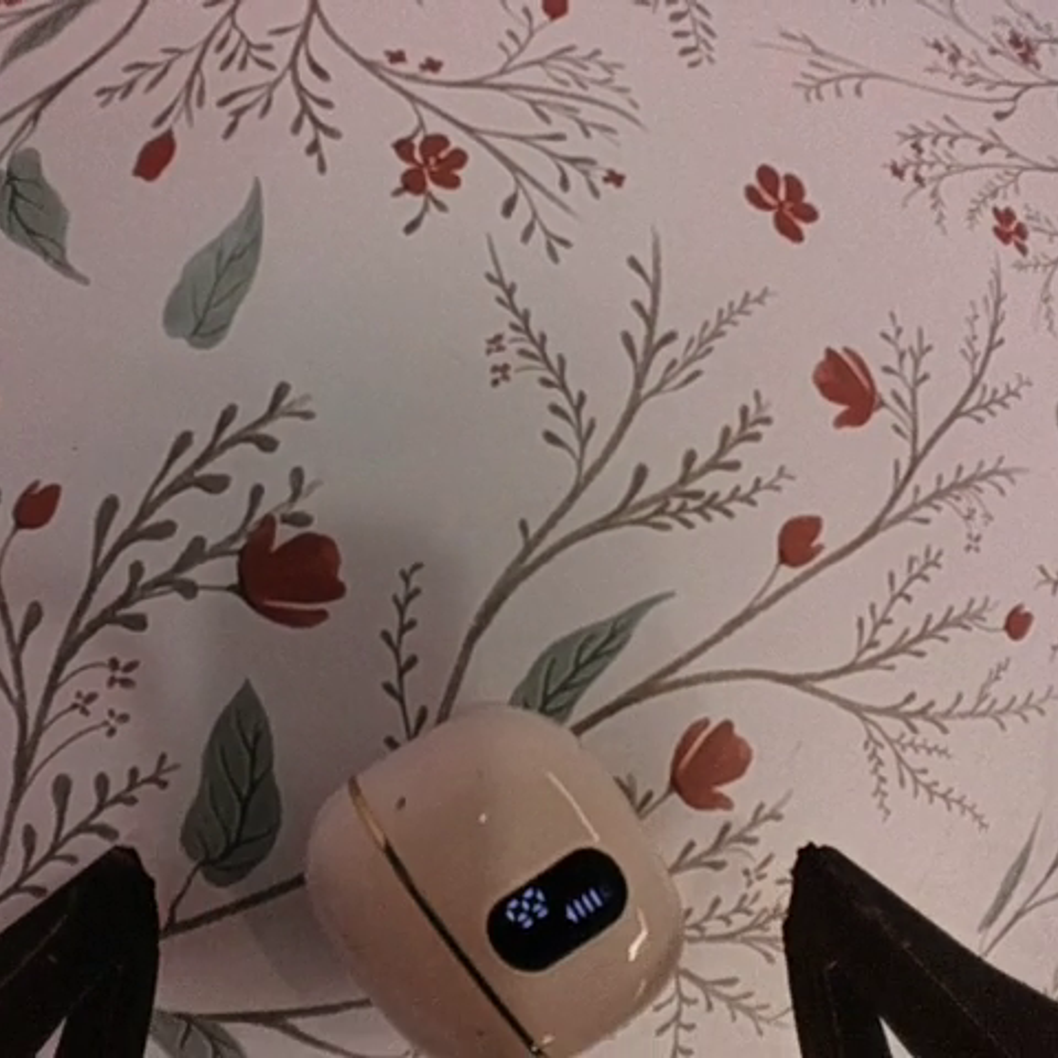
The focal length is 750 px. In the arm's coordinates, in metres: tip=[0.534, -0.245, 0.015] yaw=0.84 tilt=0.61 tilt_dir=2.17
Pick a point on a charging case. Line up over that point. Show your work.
Charging case: pixel (499, 882)
Going straight down, the gripper lands at: (472, 899)
Offset right in the picture ~ 0.002 m
Offset up in the picture ~ 0.007 m
Picture right, in the arm's axes = (cos(yaw), sin(yaw)) = (cos(0.84), sin(0.84)) = (0.667, 0.745)
Picture up, in the arm's axes = (-sin(yaw), cos(yaw)) = (-0.745, 0.667)
Move = offset right * picture right + offset up * picture up = 0.002 * (0.667, 0.745) + 0.007 * (-0.745, 0.667) = (-0.004, 0.006) m
Goal = tip + move = (0.534, -0.245) + (-0.004, 0.006) = (0.530, -0.239) m
Distance to move = sqrt((-0.004)**2 + 0.006**2) = 0.007 m
Lined up before the move (within 0.02 m)? 0.007 < 0.02, so yes
